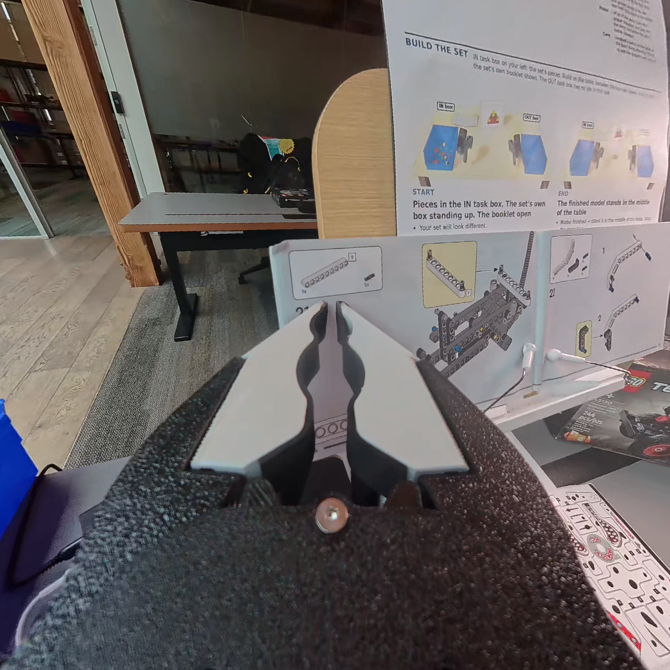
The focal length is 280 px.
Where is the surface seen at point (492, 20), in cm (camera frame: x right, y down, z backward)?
(9.8, -19.5, -17.4)

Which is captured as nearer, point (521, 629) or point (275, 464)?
point (521, 629)

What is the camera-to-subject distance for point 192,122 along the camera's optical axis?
8.888ft

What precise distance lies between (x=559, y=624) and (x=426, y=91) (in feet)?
0.73

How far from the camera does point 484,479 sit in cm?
6.2

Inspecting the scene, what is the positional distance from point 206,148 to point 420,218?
3598mm

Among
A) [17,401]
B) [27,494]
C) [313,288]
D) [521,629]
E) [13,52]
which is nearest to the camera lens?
[521,629]

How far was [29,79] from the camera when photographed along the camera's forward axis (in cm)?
324.3

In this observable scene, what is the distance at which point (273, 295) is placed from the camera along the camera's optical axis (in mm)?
2121

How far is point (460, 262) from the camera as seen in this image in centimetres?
18.5

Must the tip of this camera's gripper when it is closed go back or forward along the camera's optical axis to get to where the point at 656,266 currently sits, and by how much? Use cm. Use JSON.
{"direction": "forward", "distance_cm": 11.1}

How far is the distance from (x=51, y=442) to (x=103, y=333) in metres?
0.74

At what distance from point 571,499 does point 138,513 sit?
438 mm

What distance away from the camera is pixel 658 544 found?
29.3 centimetres

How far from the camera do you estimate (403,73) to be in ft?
0.52

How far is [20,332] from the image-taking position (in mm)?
1566

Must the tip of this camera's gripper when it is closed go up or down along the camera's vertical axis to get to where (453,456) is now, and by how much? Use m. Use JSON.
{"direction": "down", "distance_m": 0.043}

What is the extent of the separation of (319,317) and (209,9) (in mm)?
3657

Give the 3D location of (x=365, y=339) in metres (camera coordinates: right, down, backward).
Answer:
(0.012, 0.002, -0.107)

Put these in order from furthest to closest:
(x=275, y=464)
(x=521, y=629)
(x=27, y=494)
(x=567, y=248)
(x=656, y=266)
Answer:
(x=27, y=494), (x=656, y=266), (x=567, y=248), (x=275, y=464), (x=521, y=629)

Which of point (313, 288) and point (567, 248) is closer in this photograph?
point (313, 288)

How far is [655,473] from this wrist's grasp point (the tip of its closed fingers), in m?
0.50

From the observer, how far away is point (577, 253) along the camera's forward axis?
22.4cm

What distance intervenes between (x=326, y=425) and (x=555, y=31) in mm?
304

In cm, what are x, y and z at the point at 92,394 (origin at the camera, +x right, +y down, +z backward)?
(-108.1, 26.5, -125.3)

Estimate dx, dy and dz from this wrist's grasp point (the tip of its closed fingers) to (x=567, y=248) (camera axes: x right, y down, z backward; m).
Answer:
(0.180, -0.053, -0.066)

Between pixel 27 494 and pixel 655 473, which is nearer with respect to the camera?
pixel 27 494
